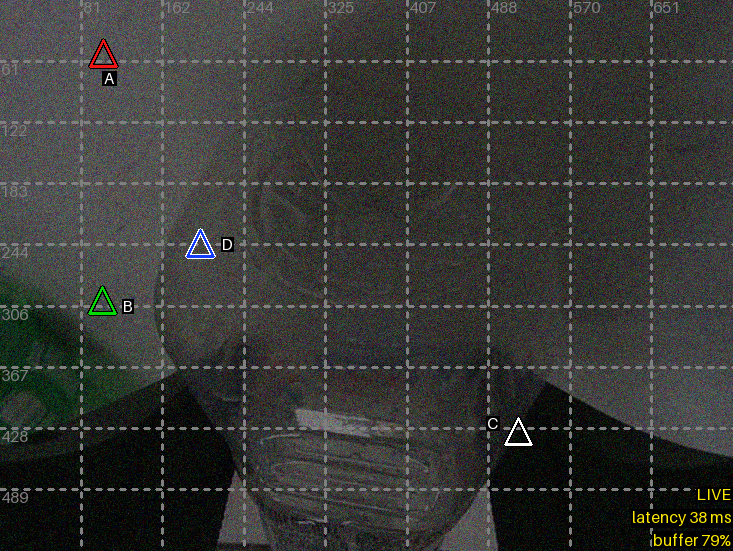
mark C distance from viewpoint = 9 cm
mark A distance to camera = 10 cm
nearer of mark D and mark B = Mark D
